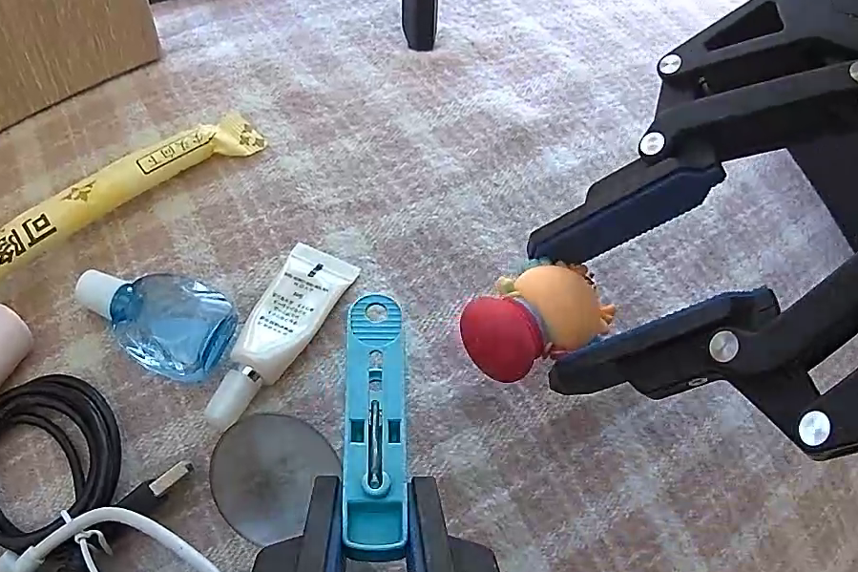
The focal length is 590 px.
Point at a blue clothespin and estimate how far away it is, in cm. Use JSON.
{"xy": [373, 341], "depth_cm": 12.3}
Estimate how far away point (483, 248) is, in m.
0.201
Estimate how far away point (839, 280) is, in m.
0.091
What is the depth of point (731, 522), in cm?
16.7
